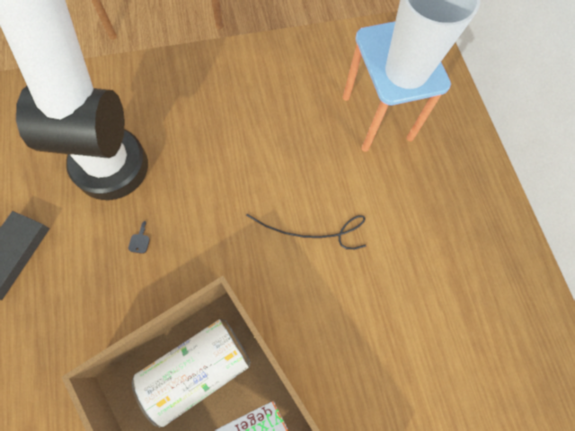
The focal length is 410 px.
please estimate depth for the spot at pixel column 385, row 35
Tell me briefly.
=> Somewhere near 54.1 cm.
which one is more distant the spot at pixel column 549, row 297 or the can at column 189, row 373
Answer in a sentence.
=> The spot at pixel column 549, row 297 is further.
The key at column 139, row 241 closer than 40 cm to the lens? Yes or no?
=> No
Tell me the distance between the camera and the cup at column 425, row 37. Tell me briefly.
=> 42.3 cm, roughly.
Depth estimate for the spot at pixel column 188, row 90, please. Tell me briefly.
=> 66.1 cm or so.
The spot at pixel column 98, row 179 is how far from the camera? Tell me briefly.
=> Maybe 56.4 cm.
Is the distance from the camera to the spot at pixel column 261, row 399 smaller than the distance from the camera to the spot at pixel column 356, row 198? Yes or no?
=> Yes
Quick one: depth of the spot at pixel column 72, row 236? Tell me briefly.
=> Looks like 57.1 cm.
